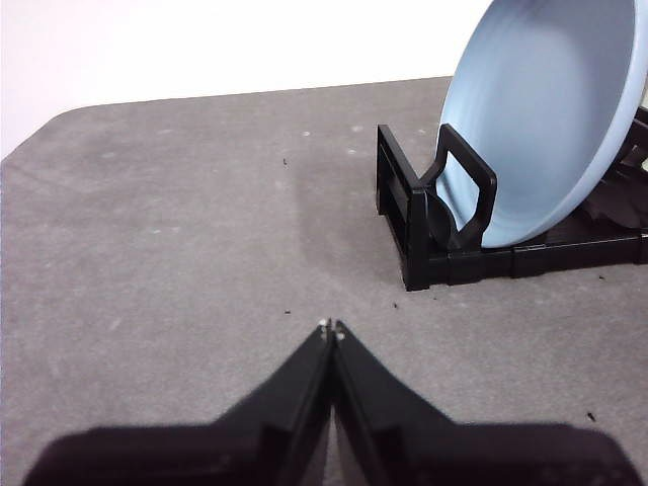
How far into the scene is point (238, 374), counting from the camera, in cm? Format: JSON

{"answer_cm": 26.8}

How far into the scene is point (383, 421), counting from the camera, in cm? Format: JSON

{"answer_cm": 7.8}

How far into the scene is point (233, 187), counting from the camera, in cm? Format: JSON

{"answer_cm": 46.7}

